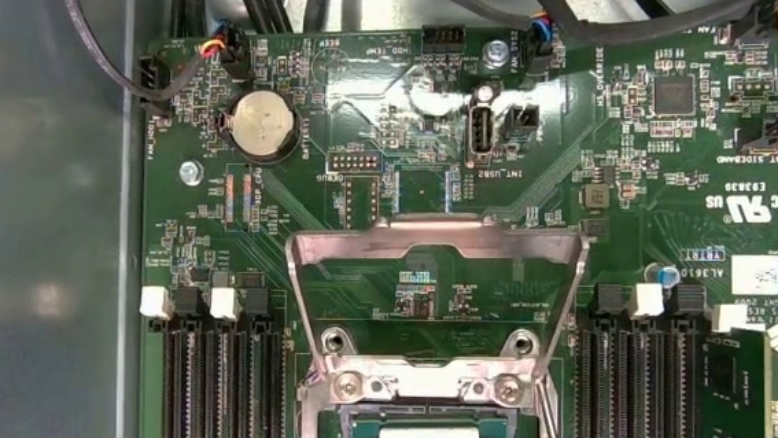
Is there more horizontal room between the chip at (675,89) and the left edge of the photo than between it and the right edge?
Yes.
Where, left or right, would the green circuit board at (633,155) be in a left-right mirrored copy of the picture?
Left.
